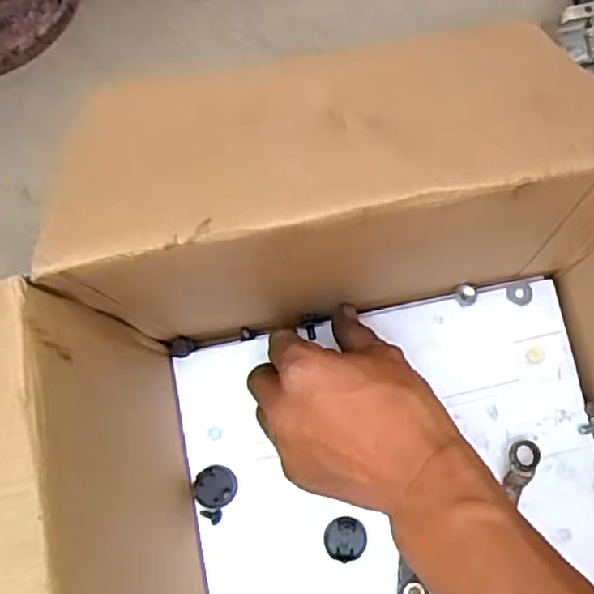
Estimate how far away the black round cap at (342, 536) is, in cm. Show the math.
Opposite edges: (344, 516), (344, 563)
True size ≈ 3.0 cm
Size in pixels = 563 - 516 = 47 px
Focal length ≈ 650 px
Distance = focal length × true size / size in pixels = 650 × 3.0 / 47 = 41.5 cm
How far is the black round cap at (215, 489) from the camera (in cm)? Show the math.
Opposite edges: (192, 487), (237, 487)
True size ≈ 2.9 cm
Size in pixels = 237 - 192 = 45 px
Distance = focal length × true size / size in pixels = 650 × 2.9 / 45 = 41.9 cm
